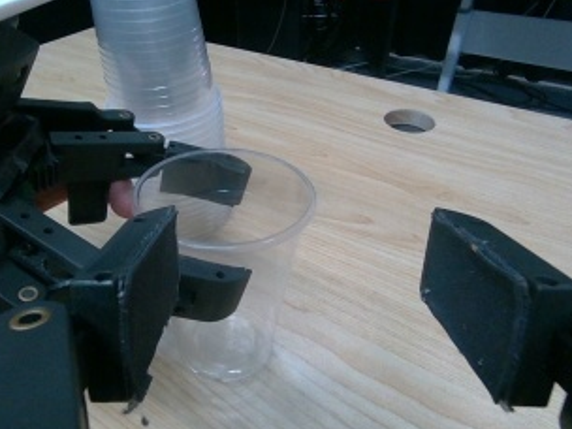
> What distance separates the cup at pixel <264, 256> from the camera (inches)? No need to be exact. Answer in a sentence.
Along the camera's viewing axis, the cup at pixel <264, 256> is 6 in out.
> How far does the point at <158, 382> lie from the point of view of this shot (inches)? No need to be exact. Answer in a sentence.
The point at <158, 382> appears at a camera distance of 8 in.
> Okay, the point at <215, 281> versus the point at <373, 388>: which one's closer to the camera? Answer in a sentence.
Measured from the camera, the closer of the point at <215, 281> and the point at <373, 388> is the point at <215, 281>.
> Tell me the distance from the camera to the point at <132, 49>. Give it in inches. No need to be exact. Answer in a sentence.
The distance between the lens and the point at <132, 49> is 8 in.
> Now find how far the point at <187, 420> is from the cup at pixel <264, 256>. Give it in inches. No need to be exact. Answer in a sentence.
The straight-line distance between the cup at pixel <264, 256> and the point at <187, 420> is 4 in.
